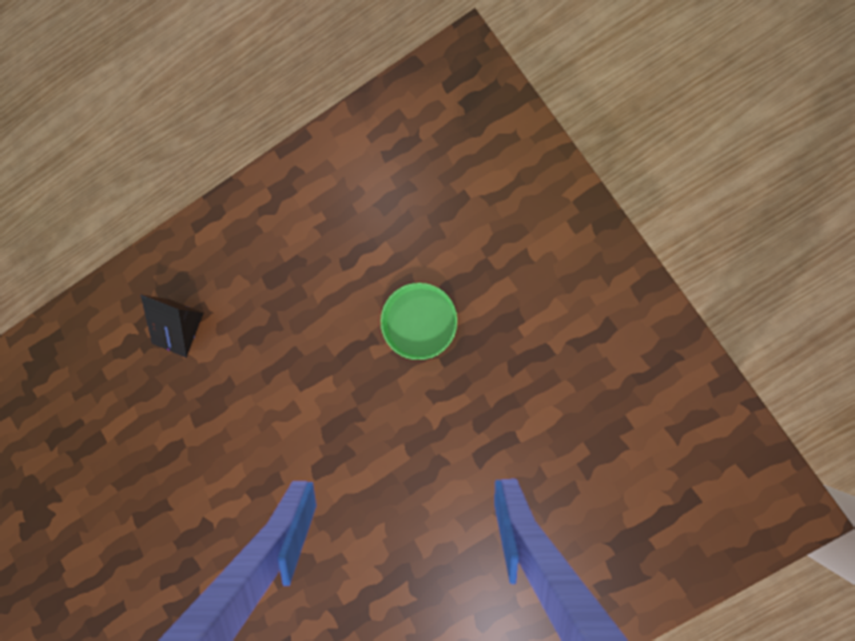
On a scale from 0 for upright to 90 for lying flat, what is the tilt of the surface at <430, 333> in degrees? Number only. 90
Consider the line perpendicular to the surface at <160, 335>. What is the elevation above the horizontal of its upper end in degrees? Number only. 54
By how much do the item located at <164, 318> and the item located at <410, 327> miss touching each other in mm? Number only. 178
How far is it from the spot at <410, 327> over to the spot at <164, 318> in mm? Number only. 224
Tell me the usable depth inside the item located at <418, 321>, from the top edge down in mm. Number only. 15
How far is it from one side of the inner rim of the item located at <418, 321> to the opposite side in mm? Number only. 63
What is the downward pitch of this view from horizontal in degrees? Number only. 82
